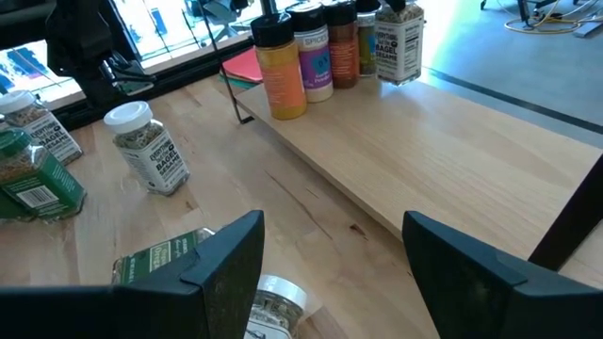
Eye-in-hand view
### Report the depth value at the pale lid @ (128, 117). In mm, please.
308 mm.

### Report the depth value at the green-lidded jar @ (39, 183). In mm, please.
328 mm.

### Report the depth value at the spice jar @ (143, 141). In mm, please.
321 mm.

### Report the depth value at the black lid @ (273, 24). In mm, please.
306 mm.

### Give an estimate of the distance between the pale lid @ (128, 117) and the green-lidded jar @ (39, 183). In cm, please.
13.0 cm.

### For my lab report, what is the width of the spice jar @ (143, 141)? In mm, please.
54 mm.

